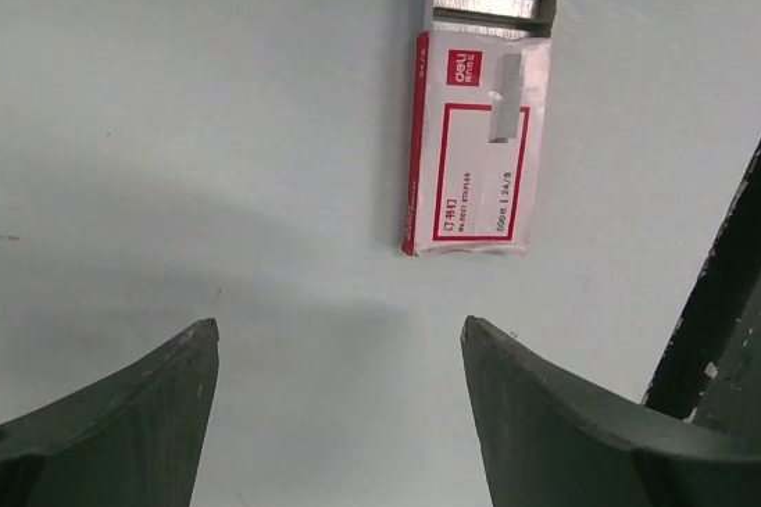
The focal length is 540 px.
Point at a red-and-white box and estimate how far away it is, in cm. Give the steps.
Position in the image: (478, 113)
Opposite edges: (470, 250), (485, 37)
Size in pixels = sqrt((485 - 470)^2 + (250 - 37)^2) = 214 px
Actual size ≈ 6.3 cm
Depth = focal length * actual size / size in pixels = 540 * 6.3 / 214 = 15.9 cm
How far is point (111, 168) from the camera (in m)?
0.15
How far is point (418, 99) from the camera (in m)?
0.16
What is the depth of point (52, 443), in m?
0.07
